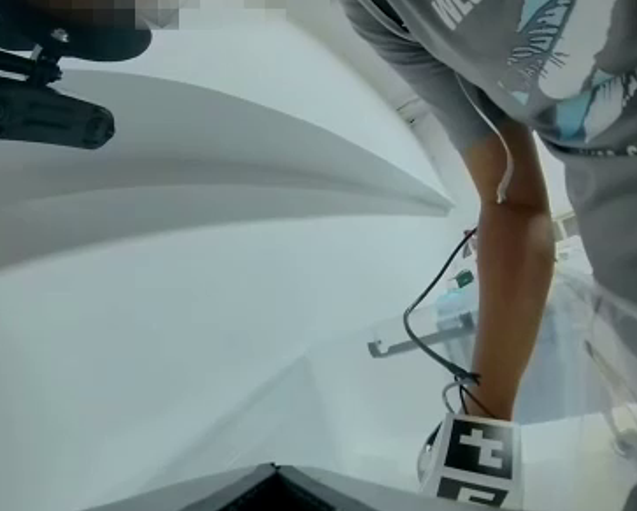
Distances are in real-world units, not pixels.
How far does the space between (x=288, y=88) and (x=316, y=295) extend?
0.482 metres

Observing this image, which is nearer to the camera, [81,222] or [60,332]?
[60,332]

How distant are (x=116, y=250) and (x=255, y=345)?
9.73 inches

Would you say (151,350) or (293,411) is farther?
(293,411)

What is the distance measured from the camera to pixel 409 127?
3.977 metres

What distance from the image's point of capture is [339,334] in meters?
0.575

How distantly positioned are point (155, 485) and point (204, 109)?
20.54 inches

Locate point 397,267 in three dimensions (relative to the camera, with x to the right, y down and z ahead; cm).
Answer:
(31.4, 4.2, 106.8)

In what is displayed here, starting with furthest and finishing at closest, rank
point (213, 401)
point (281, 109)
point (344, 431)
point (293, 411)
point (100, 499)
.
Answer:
point (281, 109)
point (344, 431)
point (293, 411)
point (213, 401)
point (100, 499)

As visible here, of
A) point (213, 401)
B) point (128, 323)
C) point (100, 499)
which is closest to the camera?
point (100, 499)

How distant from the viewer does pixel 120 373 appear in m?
0.227

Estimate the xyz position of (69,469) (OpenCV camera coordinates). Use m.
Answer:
(-0.247, 0.197, 0.133)

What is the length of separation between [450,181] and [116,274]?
4.833 metres

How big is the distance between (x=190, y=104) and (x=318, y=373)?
19.64 inches

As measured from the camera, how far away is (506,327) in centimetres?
25.1

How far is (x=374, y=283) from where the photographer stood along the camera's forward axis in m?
0.831

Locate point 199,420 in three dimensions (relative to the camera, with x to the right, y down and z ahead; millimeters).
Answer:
(-149, 203, 266)

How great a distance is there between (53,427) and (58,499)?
0.253 feet

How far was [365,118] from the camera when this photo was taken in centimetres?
119.3

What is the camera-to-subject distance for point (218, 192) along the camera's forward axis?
0.493m

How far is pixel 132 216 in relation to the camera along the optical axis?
0.335 meters

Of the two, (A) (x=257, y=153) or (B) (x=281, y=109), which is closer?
(B) (x=281, y=109)

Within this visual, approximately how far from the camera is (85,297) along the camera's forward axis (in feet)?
0.777
